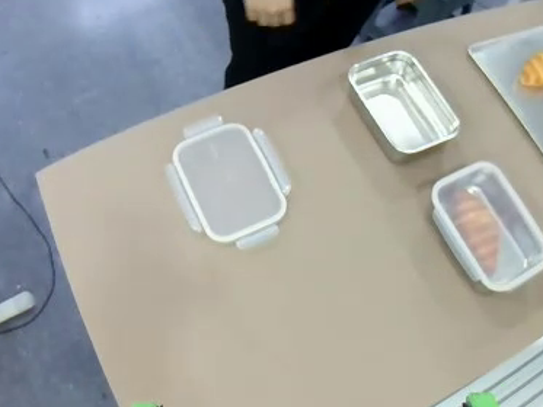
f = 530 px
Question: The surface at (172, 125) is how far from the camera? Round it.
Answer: It's roughly 85 cm from the lens.

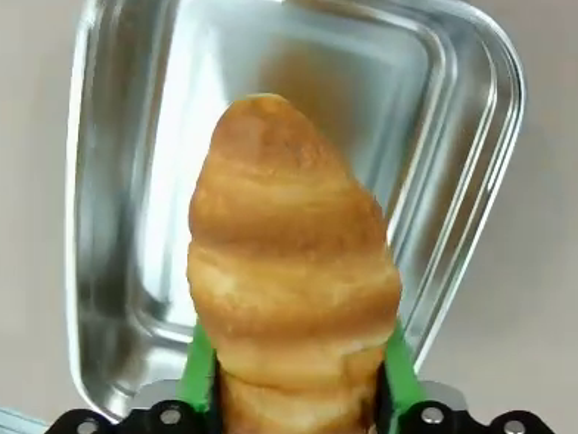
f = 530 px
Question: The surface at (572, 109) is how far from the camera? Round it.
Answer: It's roughly 19 cm from the lens.

